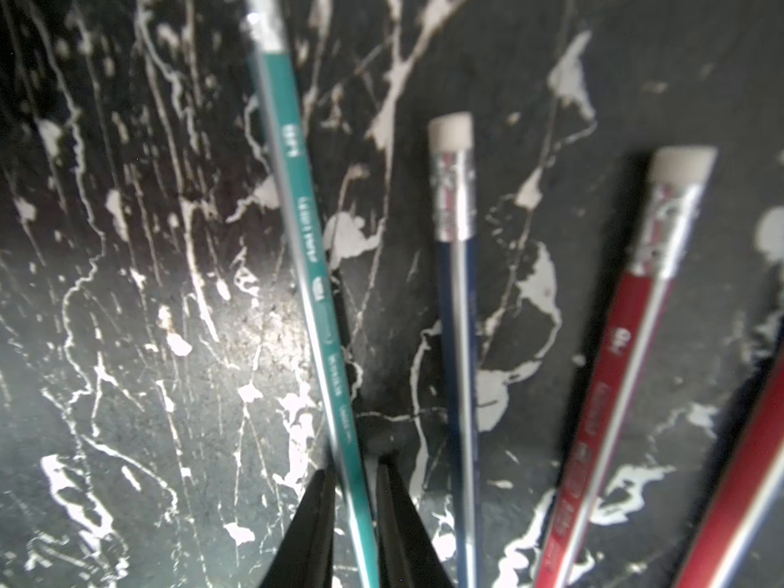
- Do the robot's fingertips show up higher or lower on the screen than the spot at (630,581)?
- higher
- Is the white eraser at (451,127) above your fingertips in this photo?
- yep
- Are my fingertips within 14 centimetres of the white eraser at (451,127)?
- yep
